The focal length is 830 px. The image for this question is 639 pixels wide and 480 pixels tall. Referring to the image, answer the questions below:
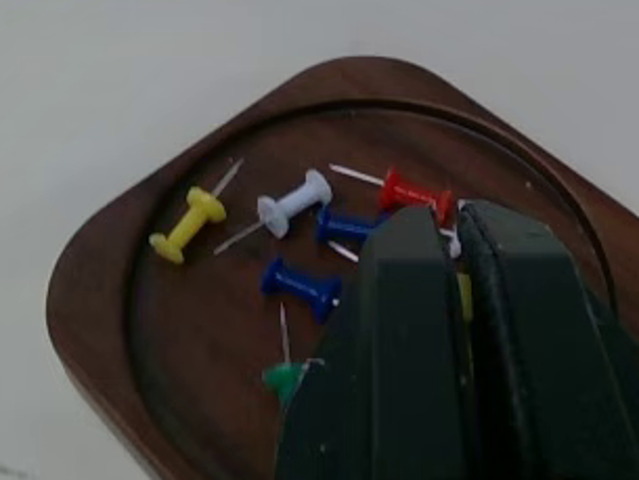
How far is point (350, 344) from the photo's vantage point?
7.2 centimetres

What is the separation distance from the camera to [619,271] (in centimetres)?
18.3

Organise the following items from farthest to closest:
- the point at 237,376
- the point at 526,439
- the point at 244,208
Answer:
1. the point at 244,208
2. the point at 237,376
3. the point at 526,439

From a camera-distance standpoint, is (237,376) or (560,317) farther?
(237,376)

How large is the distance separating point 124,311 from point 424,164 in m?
0.076

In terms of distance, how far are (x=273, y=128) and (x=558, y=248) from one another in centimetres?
12.8

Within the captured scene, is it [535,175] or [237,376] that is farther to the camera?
[535,175]

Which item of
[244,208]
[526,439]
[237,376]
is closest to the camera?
[526,439]

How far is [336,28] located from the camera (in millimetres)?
232

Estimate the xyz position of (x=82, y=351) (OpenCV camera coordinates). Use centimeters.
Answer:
(-4.5, 2.1, 16.3)

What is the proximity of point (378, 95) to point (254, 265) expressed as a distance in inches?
2.20

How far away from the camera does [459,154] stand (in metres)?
0.197

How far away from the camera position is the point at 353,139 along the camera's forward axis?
19.8 centimetres

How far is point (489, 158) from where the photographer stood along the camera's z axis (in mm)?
196

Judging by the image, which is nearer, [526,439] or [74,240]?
[526,439]

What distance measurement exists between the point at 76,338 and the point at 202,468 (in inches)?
1.38

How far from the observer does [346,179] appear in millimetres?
192

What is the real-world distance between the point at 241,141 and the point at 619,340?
0.444ft

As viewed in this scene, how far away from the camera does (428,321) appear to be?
0.070m

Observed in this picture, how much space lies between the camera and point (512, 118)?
21.9cm

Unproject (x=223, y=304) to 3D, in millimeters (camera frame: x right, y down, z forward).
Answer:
(-19, 13, 173)

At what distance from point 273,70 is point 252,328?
0.271ft

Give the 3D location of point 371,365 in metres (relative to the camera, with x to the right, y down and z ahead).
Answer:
(0.004, 0.010, 0.067)
